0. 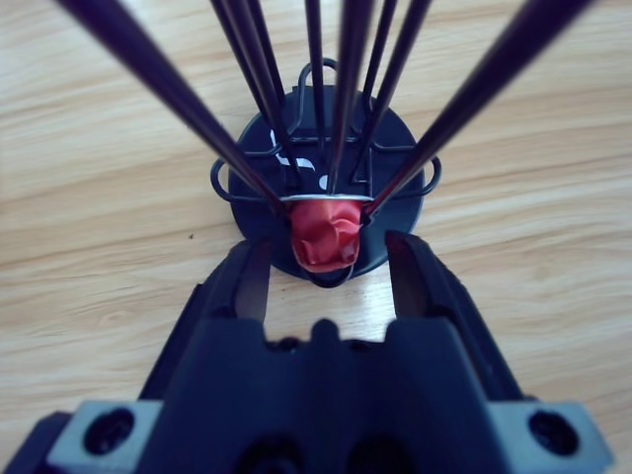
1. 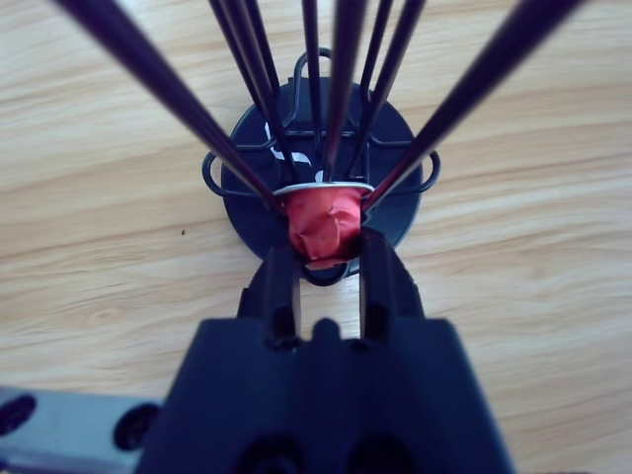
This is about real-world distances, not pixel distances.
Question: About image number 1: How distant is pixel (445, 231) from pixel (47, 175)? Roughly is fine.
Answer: 23 centimeters.

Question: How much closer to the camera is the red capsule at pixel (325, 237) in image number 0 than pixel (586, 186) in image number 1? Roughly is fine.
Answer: 7 centimeters.

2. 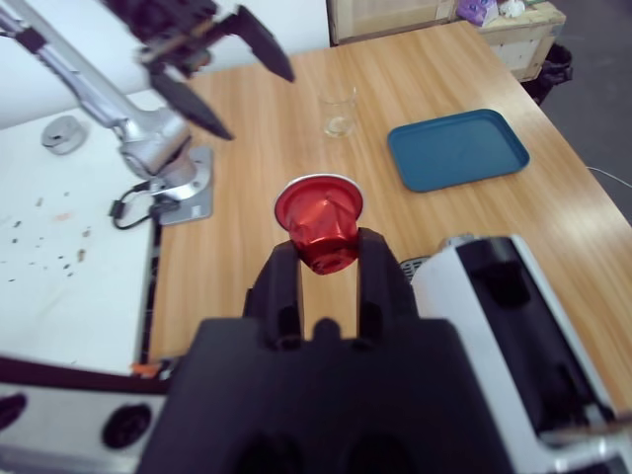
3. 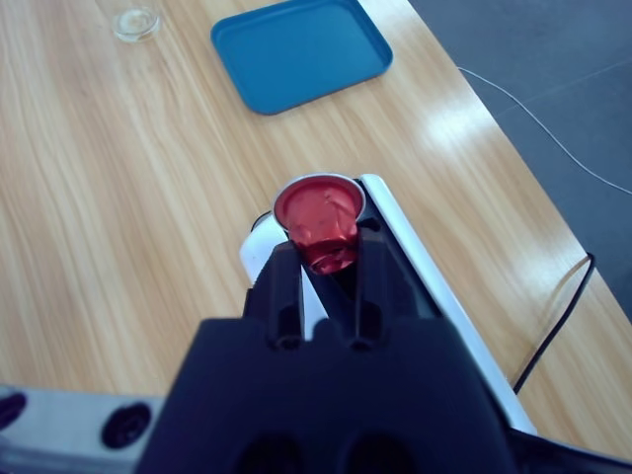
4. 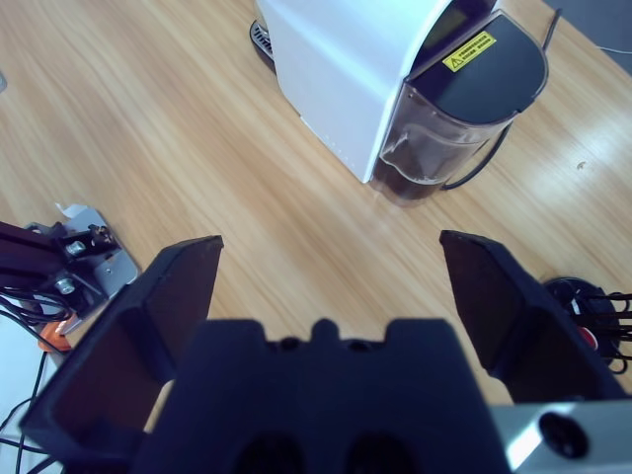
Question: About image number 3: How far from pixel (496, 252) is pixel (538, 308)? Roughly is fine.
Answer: 9 centimeters.

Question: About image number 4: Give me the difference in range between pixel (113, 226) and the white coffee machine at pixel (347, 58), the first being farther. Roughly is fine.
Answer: 12 centimeters.

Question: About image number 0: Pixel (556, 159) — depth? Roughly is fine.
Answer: 18 centimeters.

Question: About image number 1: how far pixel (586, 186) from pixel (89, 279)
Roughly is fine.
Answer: 30 centimeters.

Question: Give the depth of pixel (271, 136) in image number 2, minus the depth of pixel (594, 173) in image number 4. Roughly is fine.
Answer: 27 centimeters.

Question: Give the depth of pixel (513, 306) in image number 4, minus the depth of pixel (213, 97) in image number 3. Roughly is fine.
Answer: -32 centimeters.

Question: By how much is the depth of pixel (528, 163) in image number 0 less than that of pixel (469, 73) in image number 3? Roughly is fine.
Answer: 130 centimeters.

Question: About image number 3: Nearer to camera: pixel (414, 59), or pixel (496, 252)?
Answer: Pixel (496, 252).

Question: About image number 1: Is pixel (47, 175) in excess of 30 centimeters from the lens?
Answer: Nope.

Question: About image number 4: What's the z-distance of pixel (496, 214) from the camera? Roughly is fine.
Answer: 36 centimeters.

